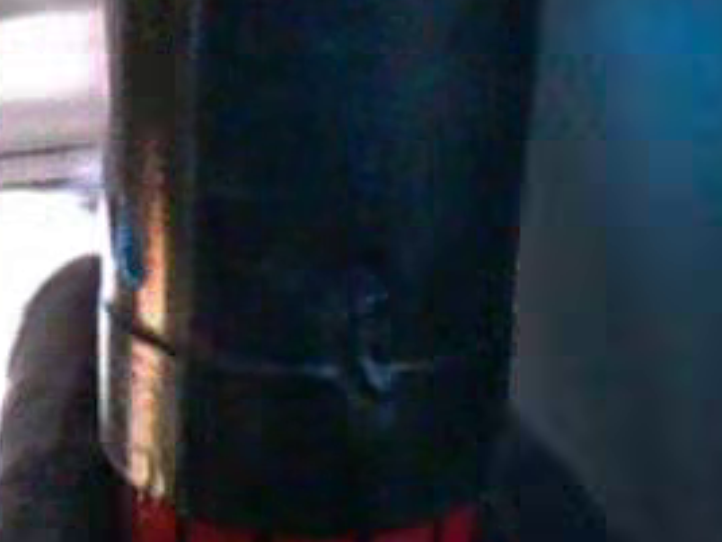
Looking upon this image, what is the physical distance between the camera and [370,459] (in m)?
0.057

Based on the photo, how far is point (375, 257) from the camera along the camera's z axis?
5.6 cm

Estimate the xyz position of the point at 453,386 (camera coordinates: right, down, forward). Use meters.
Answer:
(0.005, 0.006, 0.059)

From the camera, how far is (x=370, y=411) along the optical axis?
5.7cm

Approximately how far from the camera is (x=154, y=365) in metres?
0.057

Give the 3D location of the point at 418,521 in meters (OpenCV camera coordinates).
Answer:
(0.003, 0.014, 0.059)

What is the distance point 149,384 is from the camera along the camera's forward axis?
0.058 meters

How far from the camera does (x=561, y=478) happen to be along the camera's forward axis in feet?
0.232

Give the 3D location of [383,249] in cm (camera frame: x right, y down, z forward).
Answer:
(0.1, -0.1, 5.6)

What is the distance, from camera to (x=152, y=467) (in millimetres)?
58

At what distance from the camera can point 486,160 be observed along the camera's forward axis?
59mm

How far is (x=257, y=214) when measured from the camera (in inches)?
2.17
